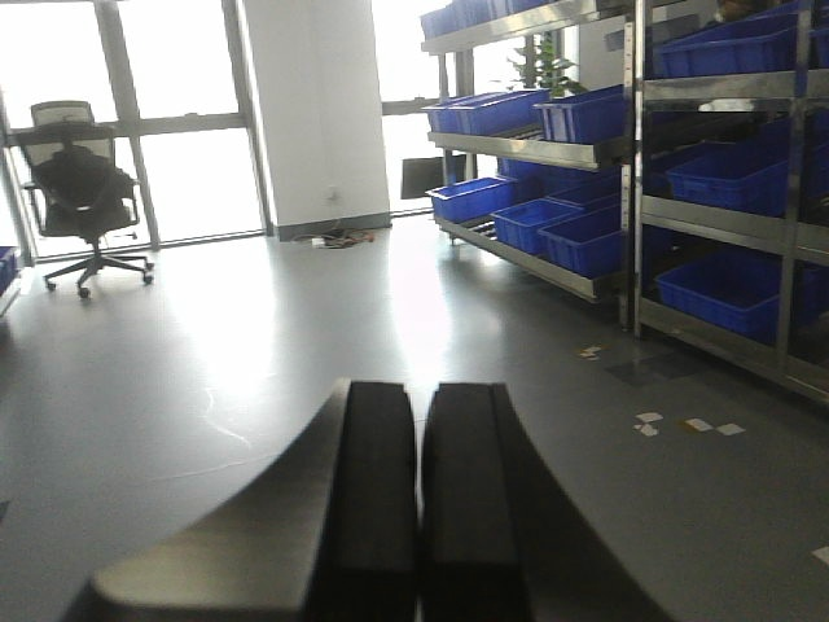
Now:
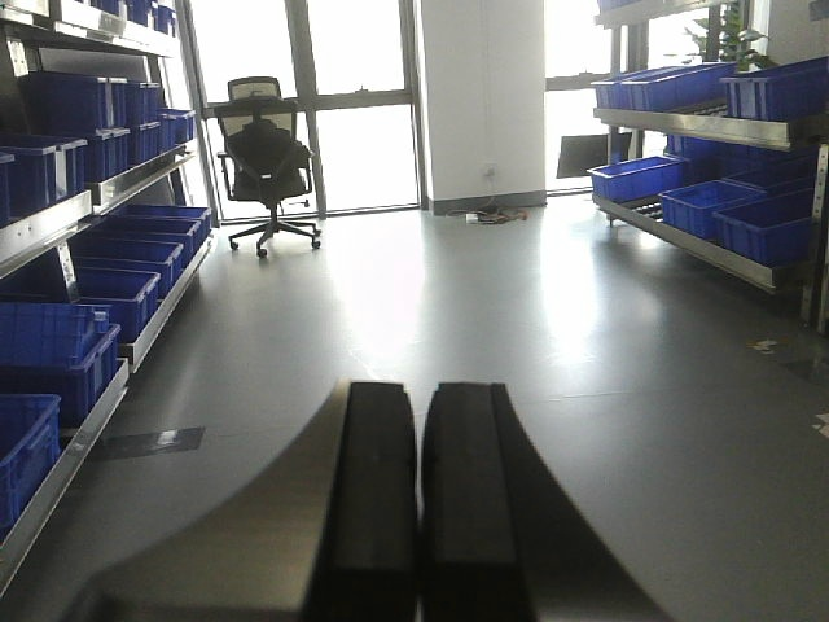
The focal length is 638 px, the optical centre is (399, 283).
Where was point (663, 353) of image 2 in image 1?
[503, 367]
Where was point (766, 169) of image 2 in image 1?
[581, 186]
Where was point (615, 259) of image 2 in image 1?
[459, 277]
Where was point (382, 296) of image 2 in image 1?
[224, 331]
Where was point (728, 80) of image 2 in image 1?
[540, 107]
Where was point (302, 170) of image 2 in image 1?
[126, 200]
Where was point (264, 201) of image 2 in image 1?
[83, 235]
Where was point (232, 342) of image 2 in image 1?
[47, 398]
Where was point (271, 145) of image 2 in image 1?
[87, 174]
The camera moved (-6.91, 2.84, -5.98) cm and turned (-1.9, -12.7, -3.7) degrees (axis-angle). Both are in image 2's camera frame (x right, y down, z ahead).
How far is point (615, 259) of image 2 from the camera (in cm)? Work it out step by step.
Match in image 1: (459, 277)
Lens distortion: small
With the camera's turn undone = (459, 277) rotated by (1.9, 12.7, 3.7) degrees = (608, 264)
Disparity in x = 608 − 615 = -7 px, too small to triangulate
Depth by eye ≈ 345.9 cm
